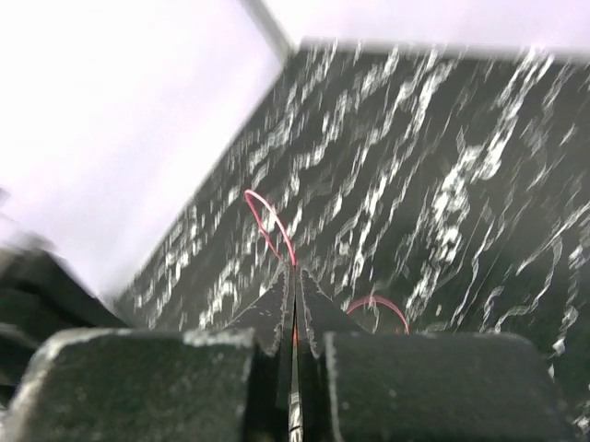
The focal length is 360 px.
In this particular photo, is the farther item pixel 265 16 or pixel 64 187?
pixel 265 16

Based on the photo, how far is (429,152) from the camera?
555 mm

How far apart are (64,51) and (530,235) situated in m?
0.757

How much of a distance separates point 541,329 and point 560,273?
6.8cm

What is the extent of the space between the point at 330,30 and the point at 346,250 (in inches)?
19.43

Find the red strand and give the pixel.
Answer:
(281, 226)

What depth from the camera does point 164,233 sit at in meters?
0.789

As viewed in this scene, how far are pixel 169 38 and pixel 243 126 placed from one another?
0.227 meters

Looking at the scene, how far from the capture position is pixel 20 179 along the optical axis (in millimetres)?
622

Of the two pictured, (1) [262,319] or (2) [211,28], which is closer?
(1) [262,319]

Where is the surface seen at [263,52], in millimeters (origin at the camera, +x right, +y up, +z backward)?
(-85, 413, -861)

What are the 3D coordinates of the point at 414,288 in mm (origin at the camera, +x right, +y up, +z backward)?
(152, -84, -472)

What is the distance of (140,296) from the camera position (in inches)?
28.91

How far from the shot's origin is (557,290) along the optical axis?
15.56 inches

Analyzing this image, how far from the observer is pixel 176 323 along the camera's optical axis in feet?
2.137

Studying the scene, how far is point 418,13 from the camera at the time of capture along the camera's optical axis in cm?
59.1

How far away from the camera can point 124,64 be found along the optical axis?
2.191ft
